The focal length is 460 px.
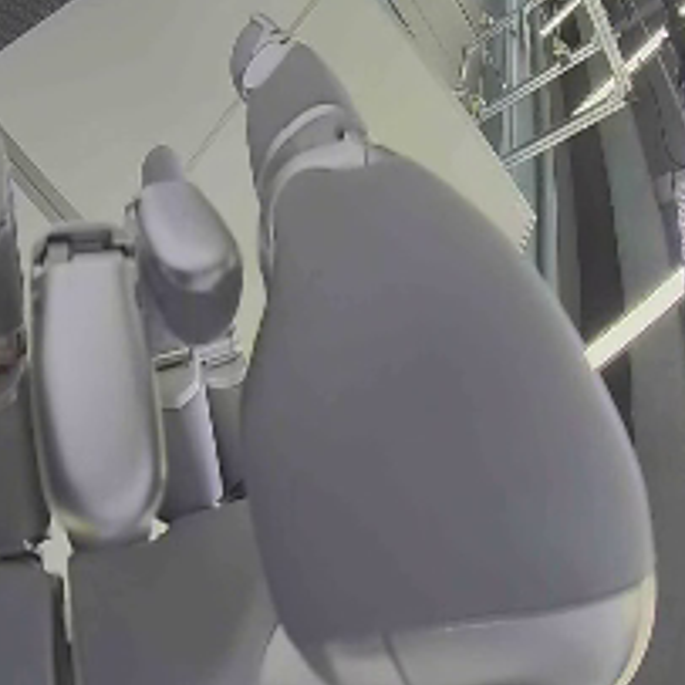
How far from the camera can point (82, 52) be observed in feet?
2.966

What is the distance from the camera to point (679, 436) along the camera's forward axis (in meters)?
1.970

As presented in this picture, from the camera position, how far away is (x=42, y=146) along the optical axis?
2.817ft

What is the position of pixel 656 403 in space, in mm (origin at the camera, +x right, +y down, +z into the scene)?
(1652, 323, 2147)

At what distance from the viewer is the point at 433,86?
137.0 centimetres

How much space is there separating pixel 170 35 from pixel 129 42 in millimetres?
118

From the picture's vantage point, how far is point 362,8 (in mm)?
1300

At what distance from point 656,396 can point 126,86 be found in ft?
8.621

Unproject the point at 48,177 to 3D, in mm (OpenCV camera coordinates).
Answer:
(-669, -279, 877)

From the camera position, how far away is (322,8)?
1.287m

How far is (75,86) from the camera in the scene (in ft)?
2.975

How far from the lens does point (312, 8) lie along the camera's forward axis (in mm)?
1285

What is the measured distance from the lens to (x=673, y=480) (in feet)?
6.334

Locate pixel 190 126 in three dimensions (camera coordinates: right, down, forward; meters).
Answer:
(-0.418, -0.468, 1.151)
